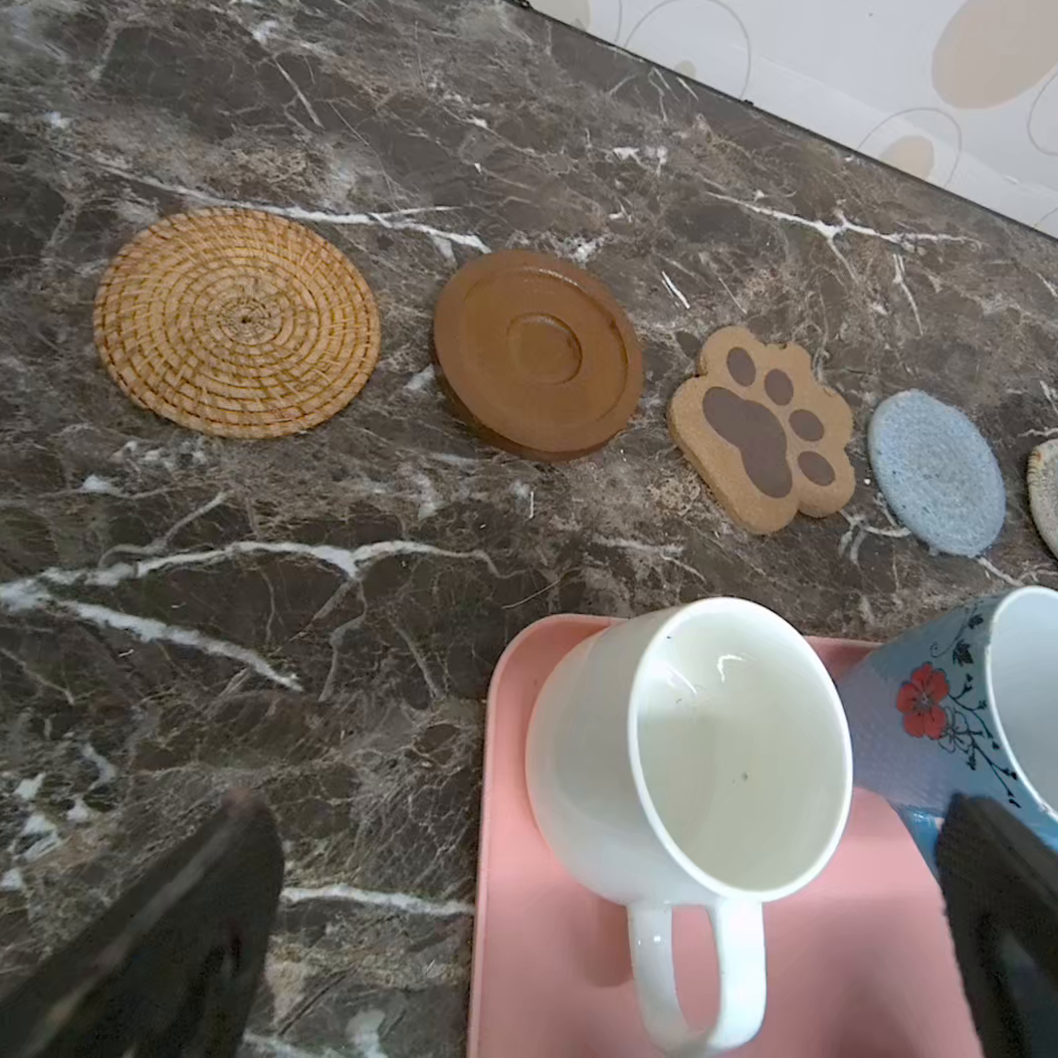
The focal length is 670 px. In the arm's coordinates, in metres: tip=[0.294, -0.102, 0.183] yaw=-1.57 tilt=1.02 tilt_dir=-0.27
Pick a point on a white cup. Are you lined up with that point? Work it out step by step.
White cup: at (688, 744)
Spot straight below the gripper: (404, 854)
Gap right in the picture ≈ 0.113 m
Gap up in the picture ≈ 0.038 m
Picture right, in the arm's axes = (cos(yaw), sin(yaw)) = (cos(-1.57), sin(-1.57)) = (0.001, -1.000)
Picture up, in the arm's axes = (-sin(yaw), cos(yaw)) = (1.000, 0.001)
Move = gap right × picture right + gap up × picture up = 0.113 × (0.001, -1.000) + 0.038 × (1.000, 0.001) = (0.038, -0.113) m
Target = tip + move = (0.294, -0.102) + (0.038, -0.113) = (0.332, -0.215) m
Distance to move = √(0.038² + (-0.113)²) = 0.119 m
Lined up (within 0.02 m)? 0.119 ≥ 0.02, so no
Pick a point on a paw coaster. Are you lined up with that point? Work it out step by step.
Paw coaster: at (760, 425)
Spot straight below the gripper: (404, 854)
Gap right in the picture ≈ 0.166 m
Gap up in the picture ≈ 0.196 m
Picture right, in the arm's axes = (cos(yaw), sin(yaw)) = (cos(-1.57), sin(-1.57)) = (0.001, -1.000)
Picture up, in the arm's axes = (-sin(yaw), cos(yaw)) = (1.000, 0.001)
Move = gap right × picture right + gap up × picture up = 0.166 × (0.001, -1.000) + 0.196 × (1.000, 0.001) = (0.196, -0.166) m
Target = tip + move = (0.294, -0.102) + (0.196, -0.166) = (0.490, -0.268) m
Distance to move = √(0.196² + (-0.166)²) = 0.257 m
Lined up (within 0.02 m)? 0.257 ≥ 0.02, so no
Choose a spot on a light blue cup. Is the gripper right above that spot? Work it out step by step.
Light blue cup: at (992, 703)
Spot straight below the gripper: (404, 854)
Gap right in the picture ≈ 0.172 m
Gap up in the picture ≈ 0.040 m
Picture right, in the arm's axes = (cos(yaw), sin(yaw)) = (cos(-1.57), sin(-1.57)) = (0.001, -1.000)
Picture up, in the arm's axes = (-sin(yaw), cos(yaw)) = (1.000, 0.001)
Move = gap right × picture right + gap up × picture up = 0.172 × (0.001, -1.000) + 0.040 × (1.000, 0.001) = (0.040, -0.172) m
Target = tip + move = (0.294, -0.102) + (0.040, -0.172) = (0.334, -0.274) m
Distance to move = √(0.040² + (-0.172)²) = 0.177 m
Lined up (within 0.02 m)? 0.177 ≥ 0.02, so no
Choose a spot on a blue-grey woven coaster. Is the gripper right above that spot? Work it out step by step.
Blue-grey woven coaster: at (940, 479)
Spot straight below the gripper: (404, 854)
Gap right in the picture ≈ 0.299 m
Gap up in the picture ≈ 0.191 m
Picture right, in the arm's axes = (cos(yaw), sin(yaw)) = (cos(-1.57), sin(-1.57)) = (0.001, -1.000)
Picture up, in the arm's axes = (-sin(yaw), cos(yaw)) = (1.000, 0.001)
Move = gap right × picture right + gap up × picture up = 0.299 × (0.001, -1.000) + 0.191 × (1.000, 0.001) = (0.191, -0.299) m
Target = tip + move = (0.294, -0.102) + (0.191, -0.299) = (0.485, -0.401) m
Distance to move = √(0.191² + (-0.299)²) = 0.355 m
Lined up (within 0.02 m)? 0.355 ≥ 0.02, so no
